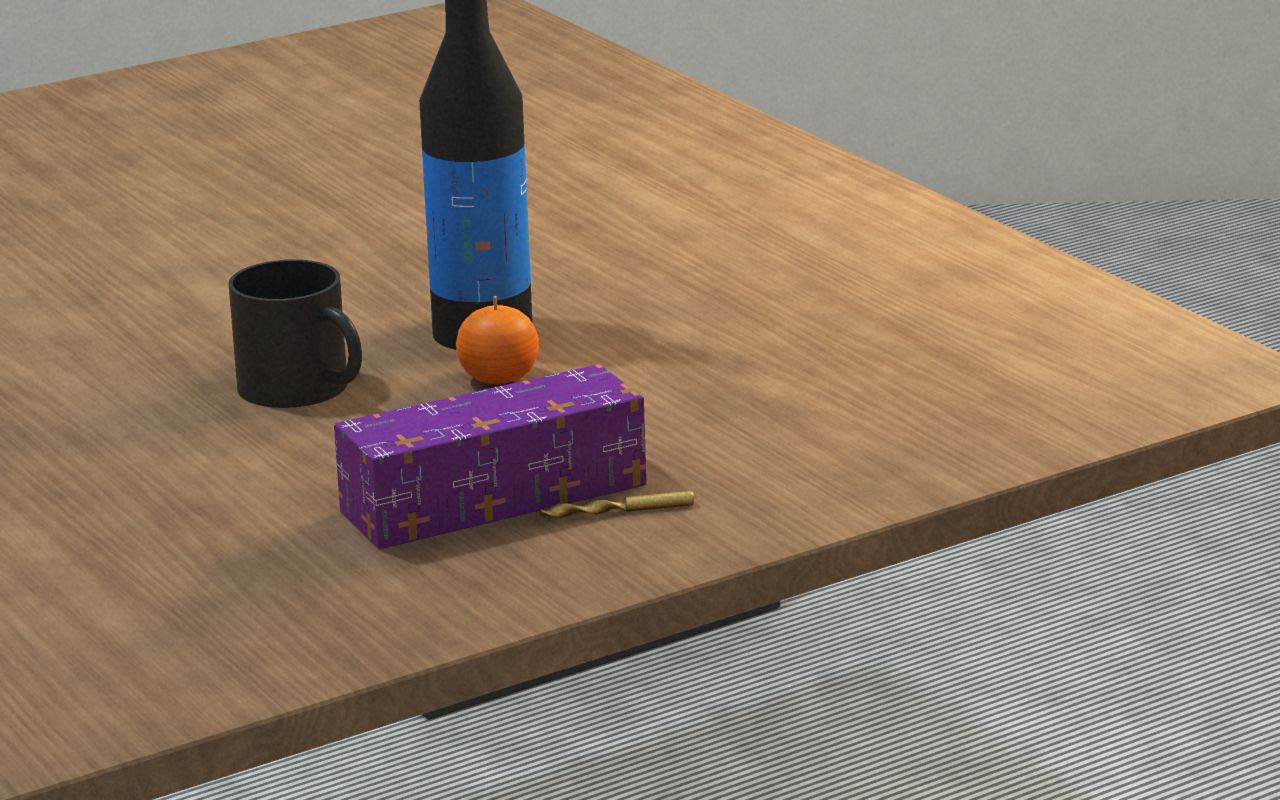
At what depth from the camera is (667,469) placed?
229.8 centimetres

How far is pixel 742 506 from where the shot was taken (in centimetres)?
224.1

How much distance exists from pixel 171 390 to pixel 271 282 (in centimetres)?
10.8

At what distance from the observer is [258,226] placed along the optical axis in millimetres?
2756

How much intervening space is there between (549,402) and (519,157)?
0.282m

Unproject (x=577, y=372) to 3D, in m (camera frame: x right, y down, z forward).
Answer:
(-0.043, -0.019, 2.290)

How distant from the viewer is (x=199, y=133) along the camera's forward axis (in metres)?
2.976

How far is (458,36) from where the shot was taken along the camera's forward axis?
242.4cm

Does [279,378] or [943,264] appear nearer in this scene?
[279,378]

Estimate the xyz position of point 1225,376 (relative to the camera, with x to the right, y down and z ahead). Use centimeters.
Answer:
(42.3, -1.7, 241.8)

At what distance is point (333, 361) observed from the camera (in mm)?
2419

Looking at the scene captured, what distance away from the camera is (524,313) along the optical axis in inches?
98.70

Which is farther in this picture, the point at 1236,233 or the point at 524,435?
the point at 1236,233

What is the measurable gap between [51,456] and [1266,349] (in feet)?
2.899

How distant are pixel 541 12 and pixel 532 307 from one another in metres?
0.770

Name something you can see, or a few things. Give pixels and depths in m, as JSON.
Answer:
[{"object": "box", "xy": [490, 455], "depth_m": 2.210}, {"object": "mug", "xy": [291, 334], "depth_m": 2.391}]

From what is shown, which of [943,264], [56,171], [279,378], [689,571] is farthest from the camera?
[56,171]

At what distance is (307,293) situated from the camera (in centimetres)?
245.9
